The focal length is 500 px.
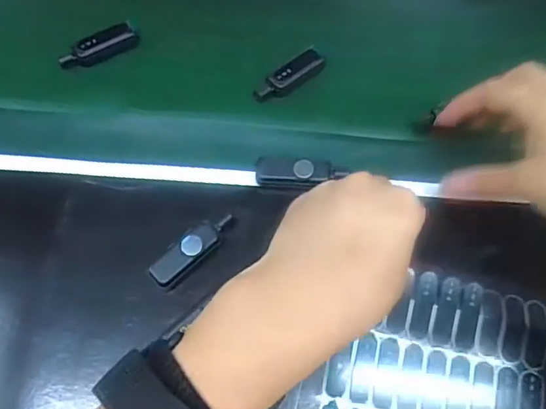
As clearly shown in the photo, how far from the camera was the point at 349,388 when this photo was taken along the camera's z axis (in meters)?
0.271

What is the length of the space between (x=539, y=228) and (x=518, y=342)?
0.231 feet

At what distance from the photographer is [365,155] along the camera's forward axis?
333 mm

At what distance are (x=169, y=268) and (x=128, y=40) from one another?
0.178 m

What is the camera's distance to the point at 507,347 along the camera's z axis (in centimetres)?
27.8

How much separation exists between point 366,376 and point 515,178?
0.433 ft

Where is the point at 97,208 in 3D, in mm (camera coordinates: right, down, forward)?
(-107, 3, 302)

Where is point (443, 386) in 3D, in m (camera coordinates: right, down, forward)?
(0.094, 0.100, 0.272)

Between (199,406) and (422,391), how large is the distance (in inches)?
5.82

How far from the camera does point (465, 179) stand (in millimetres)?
277

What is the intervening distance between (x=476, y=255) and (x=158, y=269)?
0.189 metres

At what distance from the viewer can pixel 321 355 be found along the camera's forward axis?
0.191 m

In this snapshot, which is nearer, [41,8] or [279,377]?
[279,377]

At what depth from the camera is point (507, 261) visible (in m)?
0.297

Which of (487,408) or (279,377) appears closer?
(279,377)

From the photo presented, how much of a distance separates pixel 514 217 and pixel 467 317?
2.78 inches

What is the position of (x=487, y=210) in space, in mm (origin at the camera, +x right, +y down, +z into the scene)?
(131, 4, 303)

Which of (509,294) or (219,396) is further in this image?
(509,294)

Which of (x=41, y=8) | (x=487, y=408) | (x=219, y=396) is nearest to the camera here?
(x=219, y=396)

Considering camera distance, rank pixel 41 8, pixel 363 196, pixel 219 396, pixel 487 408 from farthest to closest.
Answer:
pixel 41 8 → pixel 487 408 → pixel 363 196 → pixel 219 396

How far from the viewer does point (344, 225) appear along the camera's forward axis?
0.206m

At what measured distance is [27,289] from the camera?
0.289 metres

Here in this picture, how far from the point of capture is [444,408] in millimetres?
269
